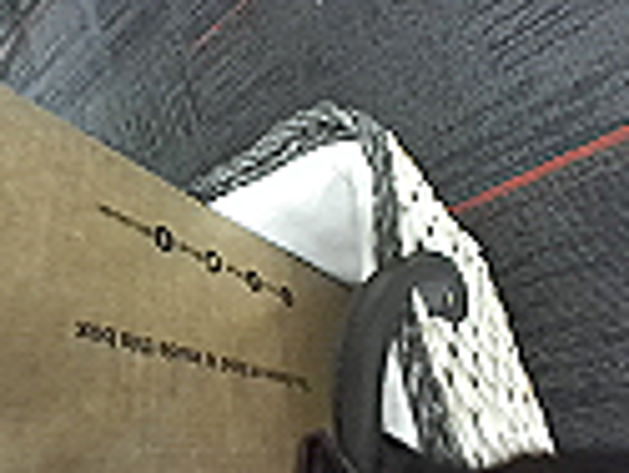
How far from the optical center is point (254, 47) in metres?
0.505

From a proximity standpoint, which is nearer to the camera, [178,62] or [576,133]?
[576,133]

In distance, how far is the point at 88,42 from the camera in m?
0.669

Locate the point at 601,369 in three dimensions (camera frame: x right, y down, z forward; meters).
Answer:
(0.204, 0.096, 0.331)

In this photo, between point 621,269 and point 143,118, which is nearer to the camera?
point 621,269

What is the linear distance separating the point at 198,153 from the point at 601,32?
0.404m

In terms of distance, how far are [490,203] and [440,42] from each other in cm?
15.2

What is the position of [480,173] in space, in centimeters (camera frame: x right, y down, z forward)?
(13.7, -5.2, 37.9)

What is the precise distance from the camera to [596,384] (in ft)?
1.091

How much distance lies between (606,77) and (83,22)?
0.716 metres

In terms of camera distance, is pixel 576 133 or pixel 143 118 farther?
pixel 143 118

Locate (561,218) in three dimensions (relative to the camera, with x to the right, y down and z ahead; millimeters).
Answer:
(186, -13, 350)

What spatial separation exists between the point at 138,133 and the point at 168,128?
5.9 centimetres

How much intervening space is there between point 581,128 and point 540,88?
4.4 cm

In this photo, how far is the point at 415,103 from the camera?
40.9 centimetres

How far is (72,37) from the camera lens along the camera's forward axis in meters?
0.693

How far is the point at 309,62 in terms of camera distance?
467mm

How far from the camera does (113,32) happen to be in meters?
0.639

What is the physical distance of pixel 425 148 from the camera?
40.2 centimetres

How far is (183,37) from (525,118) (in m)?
0.425

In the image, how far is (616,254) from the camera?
13.10 inches
